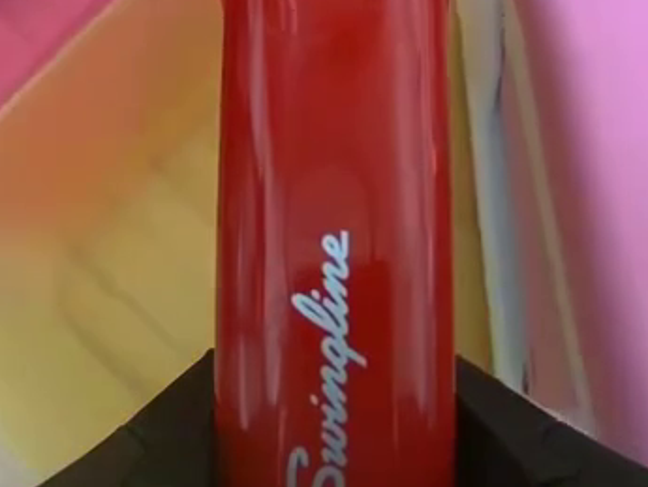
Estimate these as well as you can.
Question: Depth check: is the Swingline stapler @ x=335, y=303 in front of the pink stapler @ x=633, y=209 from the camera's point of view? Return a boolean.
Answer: true

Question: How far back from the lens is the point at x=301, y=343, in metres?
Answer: 0.07 metres

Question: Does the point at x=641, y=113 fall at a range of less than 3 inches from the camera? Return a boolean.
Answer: false

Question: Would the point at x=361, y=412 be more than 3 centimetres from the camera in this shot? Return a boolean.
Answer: true

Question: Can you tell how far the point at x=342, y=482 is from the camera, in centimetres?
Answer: 7 centimetres

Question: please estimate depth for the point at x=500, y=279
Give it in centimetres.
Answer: 18 centimetres

